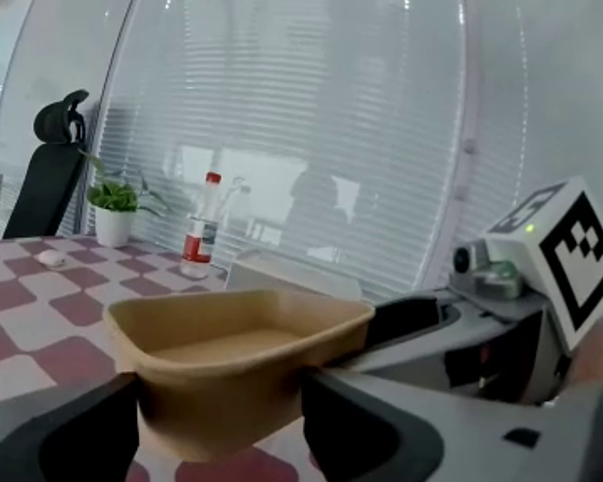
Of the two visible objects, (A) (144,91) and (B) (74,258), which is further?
(A) (144,91)

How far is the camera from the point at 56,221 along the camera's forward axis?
45.1cm

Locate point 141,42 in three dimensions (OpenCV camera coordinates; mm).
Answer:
(-487, -705, 620)

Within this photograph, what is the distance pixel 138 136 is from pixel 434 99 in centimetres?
83.9

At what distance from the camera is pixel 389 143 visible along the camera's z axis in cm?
59.7

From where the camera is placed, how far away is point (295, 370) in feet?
0.31

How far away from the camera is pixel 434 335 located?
0.12 meters

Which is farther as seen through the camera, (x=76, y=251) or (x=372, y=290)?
(x=372, y=290)

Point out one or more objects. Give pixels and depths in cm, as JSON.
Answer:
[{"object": "checkered tablecloth", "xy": [9, 320], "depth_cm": 14.7}]

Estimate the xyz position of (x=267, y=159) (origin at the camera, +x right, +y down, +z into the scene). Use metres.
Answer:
(-0.081, -0.208, 0.631)

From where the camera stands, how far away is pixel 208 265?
517 millimetres

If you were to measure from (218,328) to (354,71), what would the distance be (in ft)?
2.22

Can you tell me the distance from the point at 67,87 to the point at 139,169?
0.59m

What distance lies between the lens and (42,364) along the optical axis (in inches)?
5.24

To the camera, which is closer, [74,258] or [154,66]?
[74,258]

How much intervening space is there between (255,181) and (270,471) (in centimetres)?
59.9

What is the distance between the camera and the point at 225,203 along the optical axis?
65.5 cm

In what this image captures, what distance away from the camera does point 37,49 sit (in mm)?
645
